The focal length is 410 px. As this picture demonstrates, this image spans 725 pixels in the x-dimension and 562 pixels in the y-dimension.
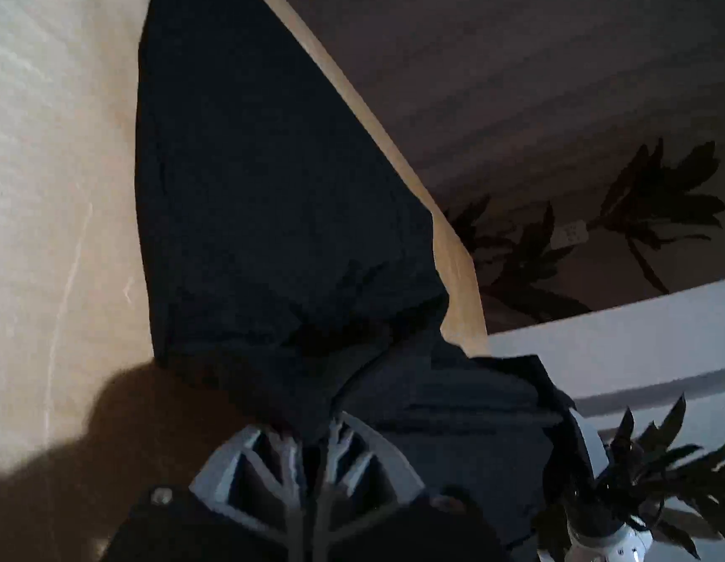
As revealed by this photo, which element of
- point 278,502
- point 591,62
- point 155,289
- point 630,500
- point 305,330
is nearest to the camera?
point 278,502

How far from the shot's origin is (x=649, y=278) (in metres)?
1.378

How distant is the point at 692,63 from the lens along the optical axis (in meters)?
1.100

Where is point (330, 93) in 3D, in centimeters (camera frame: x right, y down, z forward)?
(-3.1, -19.5, 41.8)

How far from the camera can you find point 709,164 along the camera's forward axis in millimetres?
1216

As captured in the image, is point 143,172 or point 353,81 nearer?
point 143,172

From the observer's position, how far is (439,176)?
150.3cm

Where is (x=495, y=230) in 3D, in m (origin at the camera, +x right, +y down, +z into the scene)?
(0.509, -0.192, 1.588)

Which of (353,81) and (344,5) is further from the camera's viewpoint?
(353,81)

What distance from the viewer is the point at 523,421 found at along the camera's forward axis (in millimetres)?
365

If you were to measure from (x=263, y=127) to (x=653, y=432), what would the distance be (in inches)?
59.09

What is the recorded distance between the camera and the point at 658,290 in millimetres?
1374

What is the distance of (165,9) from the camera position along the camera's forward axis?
0.743ft

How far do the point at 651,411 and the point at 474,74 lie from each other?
1191 mm

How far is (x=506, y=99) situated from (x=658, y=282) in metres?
0.806

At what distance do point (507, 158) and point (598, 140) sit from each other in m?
0.320

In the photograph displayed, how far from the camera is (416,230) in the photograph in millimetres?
551

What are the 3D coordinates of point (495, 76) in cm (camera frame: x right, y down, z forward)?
(38.3, -57.9, 115.2)

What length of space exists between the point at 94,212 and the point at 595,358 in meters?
1.153

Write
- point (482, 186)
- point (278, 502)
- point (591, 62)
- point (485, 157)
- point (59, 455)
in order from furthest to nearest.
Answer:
1. point (482, 186)
2. point (485, 157)
3. point (591, 62)
4. point (59, 455)
5. point (278, 502)

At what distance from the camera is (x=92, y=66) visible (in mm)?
178

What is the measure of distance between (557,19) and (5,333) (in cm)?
128.8

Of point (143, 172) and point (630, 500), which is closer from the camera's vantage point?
point (143, 172)
